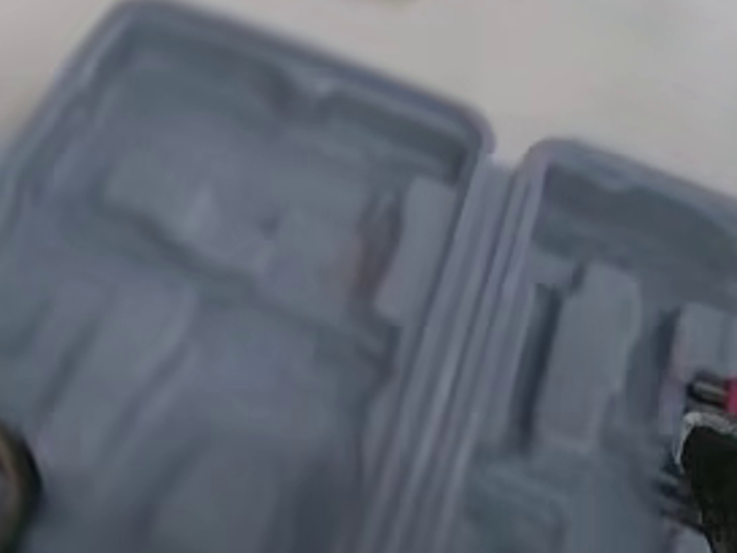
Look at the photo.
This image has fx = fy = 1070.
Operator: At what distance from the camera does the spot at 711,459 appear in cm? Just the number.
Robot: 10.3
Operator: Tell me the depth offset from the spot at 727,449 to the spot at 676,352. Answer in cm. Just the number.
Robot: 18.8
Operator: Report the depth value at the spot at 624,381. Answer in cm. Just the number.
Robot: 28.0
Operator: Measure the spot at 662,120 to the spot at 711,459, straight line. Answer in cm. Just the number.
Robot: 28.1
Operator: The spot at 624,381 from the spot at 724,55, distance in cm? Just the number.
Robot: 17.0
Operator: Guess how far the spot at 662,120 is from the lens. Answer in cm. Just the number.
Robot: 36.8
